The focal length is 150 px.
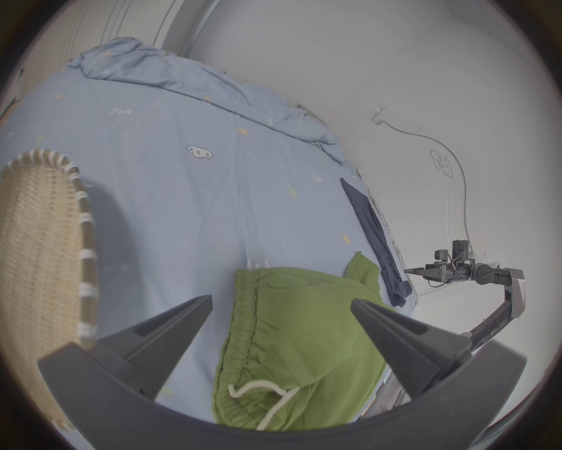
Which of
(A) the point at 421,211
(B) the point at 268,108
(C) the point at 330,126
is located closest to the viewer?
(B) the point at 268,108

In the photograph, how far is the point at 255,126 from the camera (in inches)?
18.01

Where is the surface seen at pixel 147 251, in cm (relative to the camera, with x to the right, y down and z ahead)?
(-15.9, 3.1, 13.9)

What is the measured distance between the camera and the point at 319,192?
1.582ft

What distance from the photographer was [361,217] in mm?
621

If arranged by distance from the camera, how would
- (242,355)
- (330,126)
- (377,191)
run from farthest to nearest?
1. (330,126)
2. (377,191)
3. (242,355)

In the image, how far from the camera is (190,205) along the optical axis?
0.661 ft

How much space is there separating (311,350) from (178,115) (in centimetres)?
51.9

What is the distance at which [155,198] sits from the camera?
171mm

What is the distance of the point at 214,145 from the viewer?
11.48 inches

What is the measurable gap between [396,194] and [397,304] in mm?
744

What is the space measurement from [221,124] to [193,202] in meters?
0.276

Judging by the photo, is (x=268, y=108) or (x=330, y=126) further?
(x=330, y=126)

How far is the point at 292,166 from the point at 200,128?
0.280 m

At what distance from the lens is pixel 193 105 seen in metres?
0.316

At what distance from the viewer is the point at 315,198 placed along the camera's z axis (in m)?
0.447

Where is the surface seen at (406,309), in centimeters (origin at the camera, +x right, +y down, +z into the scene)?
(58.4, 40.3, 54.1)

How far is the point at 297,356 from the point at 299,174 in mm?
449

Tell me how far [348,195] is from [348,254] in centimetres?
35.2

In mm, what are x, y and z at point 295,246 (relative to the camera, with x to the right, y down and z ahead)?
(23, 42, 296)

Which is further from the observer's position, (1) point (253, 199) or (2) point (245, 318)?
(1) point (253, 199)

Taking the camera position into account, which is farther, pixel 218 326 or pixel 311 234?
pixel 311 234

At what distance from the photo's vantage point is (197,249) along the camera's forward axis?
181 mm
